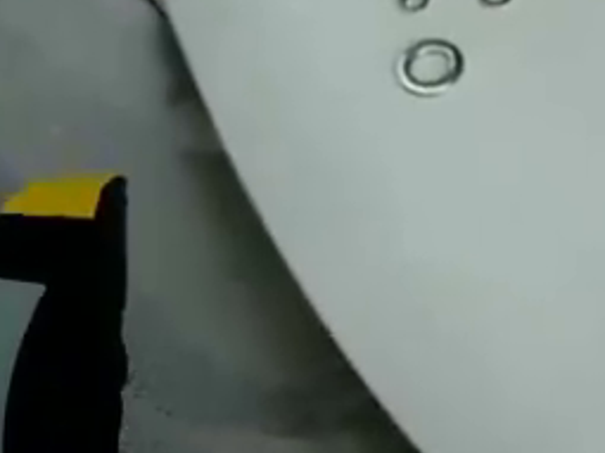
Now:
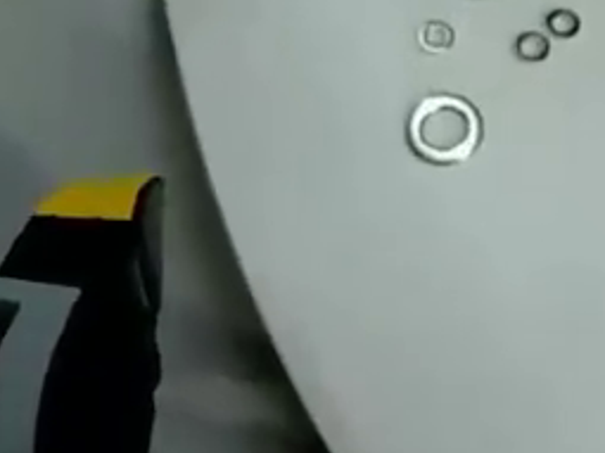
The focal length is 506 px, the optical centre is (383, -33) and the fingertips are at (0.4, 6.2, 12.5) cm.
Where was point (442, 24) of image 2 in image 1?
out of view
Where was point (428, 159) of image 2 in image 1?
[416, 92]
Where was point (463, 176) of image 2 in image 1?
[450, 101]
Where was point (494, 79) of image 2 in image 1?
[467, 24]
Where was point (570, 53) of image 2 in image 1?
out of view
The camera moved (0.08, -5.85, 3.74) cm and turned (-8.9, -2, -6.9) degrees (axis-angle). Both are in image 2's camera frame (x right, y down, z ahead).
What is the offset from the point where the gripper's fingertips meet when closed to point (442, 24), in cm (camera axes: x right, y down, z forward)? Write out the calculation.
Same point in image 1: out of view, so can't triangulate
Depth: about 26.2 cm
Right of the camera = (x - centre x) * depth / focal length = (442 - 383) * 26.2 / 506 = 3.1 cm
Down from the camera = (y - centre y) * depth / focal length = (24 - (-33)) * 26.2 / 506 = 3.0 cm
Offset = (right, down, depth) - fingertips = (3.1, 3.0, 26.2) - (0.4, 6.2, 12.5) = (2.7, -3.2, 13.7) cm
Between the fingers? no
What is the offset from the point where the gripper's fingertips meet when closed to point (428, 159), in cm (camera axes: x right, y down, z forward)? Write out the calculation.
Same point in image 1: (416, 92)
Lens distortion: small
Corrected for the turn = (416, 92) rotated by (8.9, 2, 6.9) degrees = (422, 15)
Parallax in y = 15 - 159 = -144 px
Pixels from centre = 15 - (-33) = 48 px
Depth = (focal length * move down - pixels from centre * move ahead) / parallax = (506 * (-5.85) - 48 * 3.74) / (-144) = (-2960.1 - 179.52) / (-144) = -3139.62 / (-144) = 21.8 cm
Right of the camera: about 2.1 cm
Down from the camera: about 8.7 cm
Offset = (right, down, depth) - fingertips = (2.1, 8.7, 21.8) - (0.4, 6.2, 12.5) = (1.7, 2.5, 9.3) cm
Between the fingers? no
